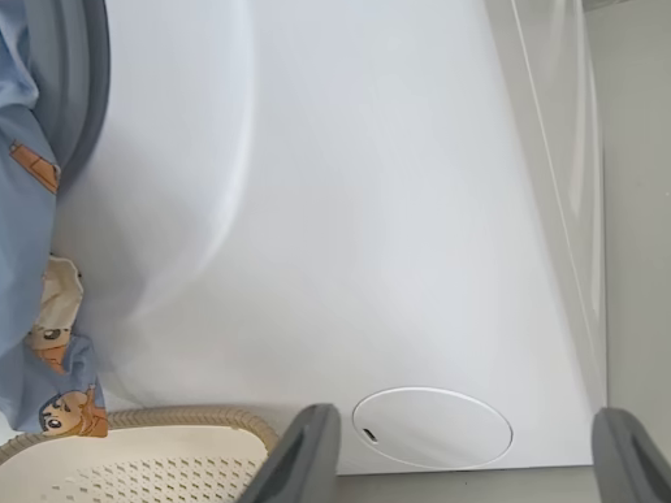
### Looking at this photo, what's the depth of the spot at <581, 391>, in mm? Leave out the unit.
340

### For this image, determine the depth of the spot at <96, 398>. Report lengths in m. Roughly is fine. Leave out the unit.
0.41

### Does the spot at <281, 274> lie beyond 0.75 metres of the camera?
No.

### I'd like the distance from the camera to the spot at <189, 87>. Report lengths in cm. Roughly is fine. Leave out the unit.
29

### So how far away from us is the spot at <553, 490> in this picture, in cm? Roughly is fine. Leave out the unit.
41

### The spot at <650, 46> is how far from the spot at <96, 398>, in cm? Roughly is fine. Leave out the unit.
71

